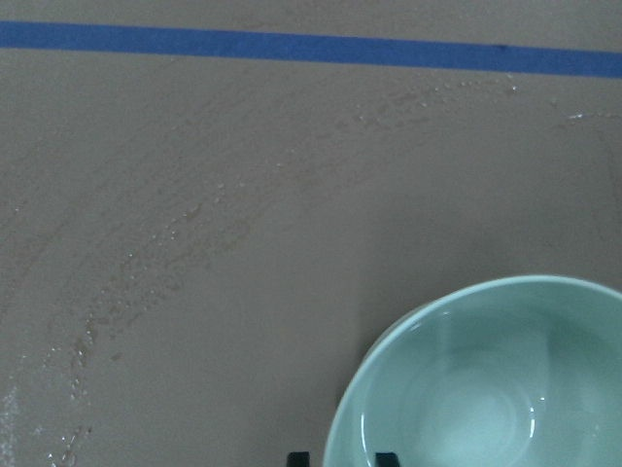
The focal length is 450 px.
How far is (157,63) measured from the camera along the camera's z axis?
17.3cm

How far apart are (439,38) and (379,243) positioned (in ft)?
0.272

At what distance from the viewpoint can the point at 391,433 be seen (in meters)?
0.170

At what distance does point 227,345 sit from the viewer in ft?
0.567

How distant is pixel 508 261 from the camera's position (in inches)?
6.87

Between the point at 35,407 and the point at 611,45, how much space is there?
10.39 inches

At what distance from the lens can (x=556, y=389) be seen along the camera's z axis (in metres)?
0.171

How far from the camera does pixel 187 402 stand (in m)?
0.173

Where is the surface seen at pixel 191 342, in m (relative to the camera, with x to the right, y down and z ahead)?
(-0.045, 0.041, 0.172)

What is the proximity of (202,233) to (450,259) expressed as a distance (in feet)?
0.314

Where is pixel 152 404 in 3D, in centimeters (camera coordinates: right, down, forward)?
(-6.1, 6.4, 17.2)

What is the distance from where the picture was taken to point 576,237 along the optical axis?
175mm

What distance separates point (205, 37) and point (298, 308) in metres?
0.110

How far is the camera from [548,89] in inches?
6.91

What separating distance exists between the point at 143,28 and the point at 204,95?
0.114 ft

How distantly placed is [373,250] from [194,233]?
0.069m

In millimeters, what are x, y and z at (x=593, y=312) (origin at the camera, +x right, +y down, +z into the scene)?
(103, 28, 164)

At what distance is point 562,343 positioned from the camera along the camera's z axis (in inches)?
6.64
